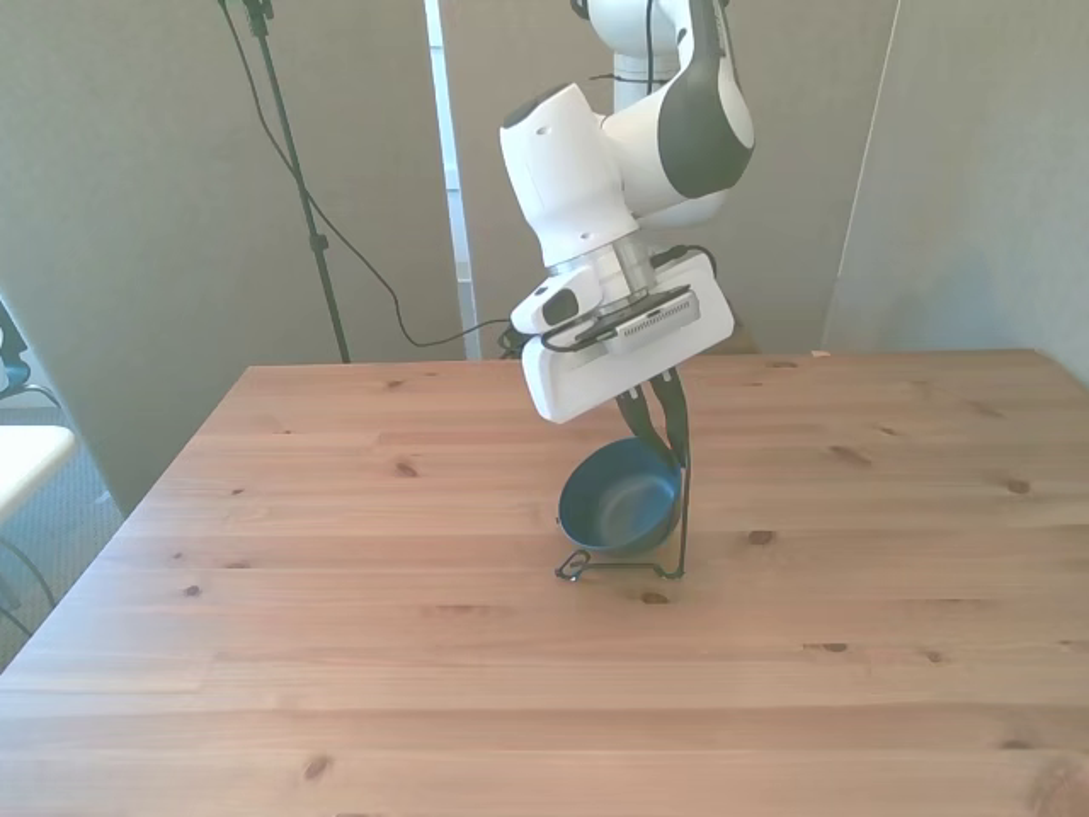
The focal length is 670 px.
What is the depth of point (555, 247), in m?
0.553
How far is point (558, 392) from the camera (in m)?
0.570
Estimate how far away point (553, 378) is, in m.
0.567
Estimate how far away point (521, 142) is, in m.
0.528
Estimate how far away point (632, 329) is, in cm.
58.8
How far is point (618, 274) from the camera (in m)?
0.547
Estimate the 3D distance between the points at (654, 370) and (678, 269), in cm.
9.2
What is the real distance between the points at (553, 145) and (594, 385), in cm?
19.8
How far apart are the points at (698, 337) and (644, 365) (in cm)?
5.9
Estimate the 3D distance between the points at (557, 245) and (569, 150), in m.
0.074
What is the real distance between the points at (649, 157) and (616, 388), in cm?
19.7
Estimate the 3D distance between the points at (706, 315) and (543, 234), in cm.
16.8
